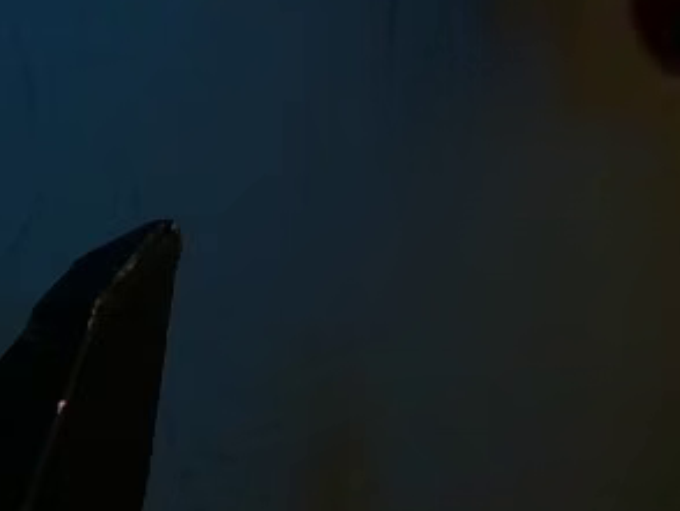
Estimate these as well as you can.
Q: Which object has the greater depth, the spot at pixel (100, 322) or the spot at pixel (355, 42)? Answer in JSON.
A: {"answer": "spot at pixel (355, 42)"}
Q: camera to the spot at pixel (28, 17) distance pls
[inches] Answer in JSON.
A: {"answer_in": 8.2}
Q: Where along the depth axis is the spot at pixel (93, 361), counting from the camera in inches? Answer in JSON.
A: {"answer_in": 3.3}
Q: How far away does the spot at pixel (461, 17) sit from the point where this was shot in inches? Answer in JSON.
A: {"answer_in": 11.6}
Q: Say the depth of the spot at pixel (459, 15). [inches] Answer in JSON.
A: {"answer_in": 11.6}
